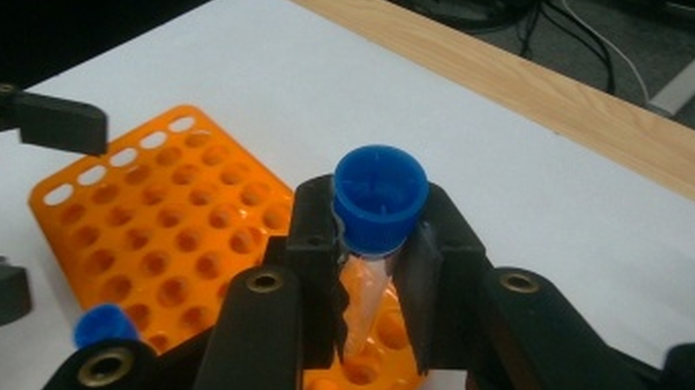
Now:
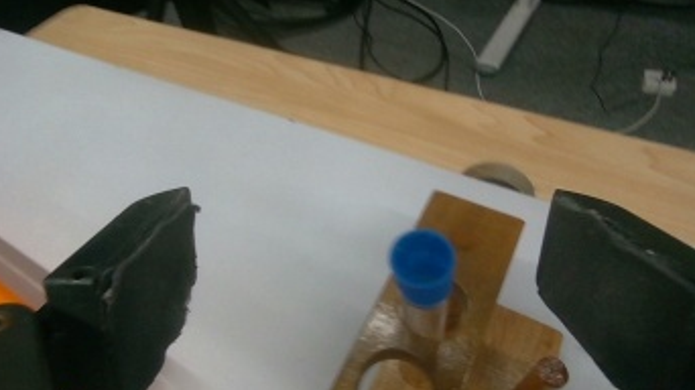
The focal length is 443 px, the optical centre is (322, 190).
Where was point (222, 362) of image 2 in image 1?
hidden
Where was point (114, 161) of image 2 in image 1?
[375, 130]
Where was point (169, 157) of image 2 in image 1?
[430, 139]
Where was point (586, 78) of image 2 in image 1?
out of view
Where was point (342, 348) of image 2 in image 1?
hidden
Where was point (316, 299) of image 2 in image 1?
[595, 315]
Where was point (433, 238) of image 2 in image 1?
on the gripper
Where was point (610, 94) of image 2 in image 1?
out of view
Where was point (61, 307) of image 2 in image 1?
on the gripper
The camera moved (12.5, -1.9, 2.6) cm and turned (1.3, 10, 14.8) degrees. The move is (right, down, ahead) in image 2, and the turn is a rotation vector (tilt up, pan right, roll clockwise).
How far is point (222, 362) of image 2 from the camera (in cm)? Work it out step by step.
In image 1: hidden, so can't triangulate
Depth by eye: about 22.5 cm
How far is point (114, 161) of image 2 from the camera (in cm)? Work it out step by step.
In image 1: (375, 130)
Lens distortion: small
With the camera's turn undone = (375, 130) rotated by (-1.3, -10, -14.8) degrees = (283, 139)
Shift in x = 283 - 114 = 169 px
Pixels from centre = 283 - 322 = -39 px
Depth = (focal length * move right - pixels from centre * move ahead) / shift = (443 * 12.5 - (-39) * 2.6) / 169 = (5537.5 - (-101.4)) / 169 = 5638.9 / 169 = 33.4 cm
